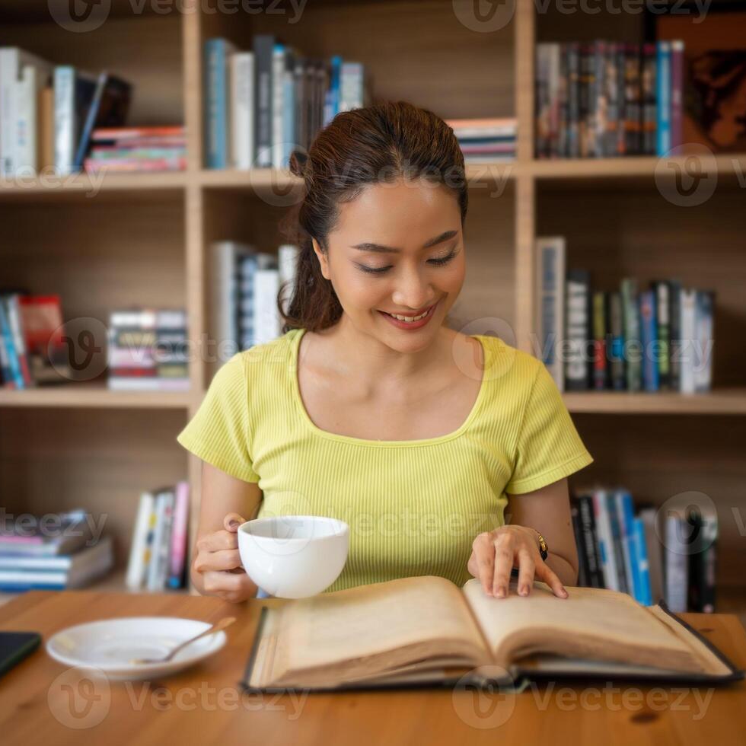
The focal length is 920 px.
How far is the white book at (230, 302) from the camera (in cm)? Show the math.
Edges: (229, 241), (220, 365)
Actual size parallel to the image plane ≈ 28.2 cm
Size in the image = √((229 - 220)² + (365 - 241)²) = 124 px
Depth = focal length · actual size / size in the image = 920 · 28.2 / 124 = 209.2 cm
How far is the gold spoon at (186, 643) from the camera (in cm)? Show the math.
Edges: (142, 664), (235, 619)
Actual size parallel to the image plane ≈ 10.5 cm
Size in the image = √((235 - 142)² + (664 - 619)²) = 103 px
Depth = focal length · actual size / size in the image = 920 · 10.5 / 103 = 93.8 cm
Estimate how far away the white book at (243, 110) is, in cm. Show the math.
Edges: (241, 51), (241, 170)
Actual size parallel to the image plane ≈ 26.4 cm
Size in the image = 170 - 51 = 119 px
Depth = focal length · actual size / size in the image = 920 · 26.4 / 119 = 204.1 cm
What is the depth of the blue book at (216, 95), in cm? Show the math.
Edges: (218, 37), (218, 168)
Actual size parallel to the image plane ≈ 29.1 cm
Size in the image = 168 - 37 = 131 px
Depth = focal length · actual size / size in the image = 920 · 29.1 / 131 = 204.4 cm
